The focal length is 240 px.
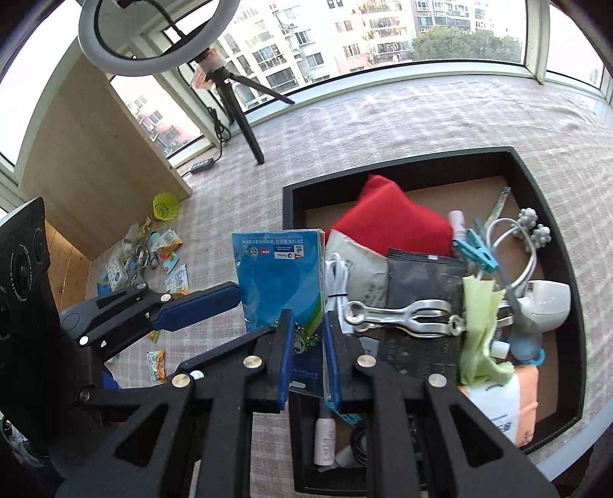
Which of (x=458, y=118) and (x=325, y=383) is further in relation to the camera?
(x=458, y=118)

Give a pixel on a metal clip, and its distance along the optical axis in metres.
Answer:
[402, 312], 0.162 metres

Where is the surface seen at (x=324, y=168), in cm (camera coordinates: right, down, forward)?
(2.6, -12.8, 33.3)

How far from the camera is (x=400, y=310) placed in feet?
0.53

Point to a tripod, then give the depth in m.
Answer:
(245, 123), 0.334 m

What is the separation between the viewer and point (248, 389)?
67mm

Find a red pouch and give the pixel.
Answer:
[387, 218]

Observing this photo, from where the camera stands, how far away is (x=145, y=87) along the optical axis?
337 millimetres

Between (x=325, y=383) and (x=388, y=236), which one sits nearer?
(x=325, y=383)

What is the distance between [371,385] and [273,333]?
0.06m

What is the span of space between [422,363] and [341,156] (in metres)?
0.29

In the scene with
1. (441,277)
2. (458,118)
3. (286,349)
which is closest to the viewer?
(286,349)

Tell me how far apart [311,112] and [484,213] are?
0.36m

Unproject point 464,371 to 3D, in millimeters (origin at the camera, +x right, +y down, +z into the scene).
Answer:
(131, 97, 147)

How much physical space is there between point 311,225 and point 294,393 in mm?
200

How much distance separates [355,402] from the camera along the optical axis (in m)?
0.06

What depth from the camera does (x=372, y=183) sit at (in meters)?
0.25

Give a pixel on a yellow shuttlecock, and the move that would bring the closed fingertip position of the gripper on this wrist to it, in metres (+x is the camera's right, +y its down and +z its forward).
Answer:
(164, 207), offset (-0.293, -0.135, 0.284)

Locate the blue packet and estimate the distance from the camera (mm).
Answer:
[279,280], 125 mm

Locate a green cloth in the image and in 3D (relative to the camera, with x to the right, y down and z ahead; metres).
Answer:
[479,318], at (0.140, 0.052, 0.151)

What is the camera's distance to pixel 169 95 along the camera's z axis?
1.076 ft

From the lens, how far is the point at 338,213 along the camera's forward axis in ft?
0.96

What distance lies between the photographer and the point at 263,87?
0.34m
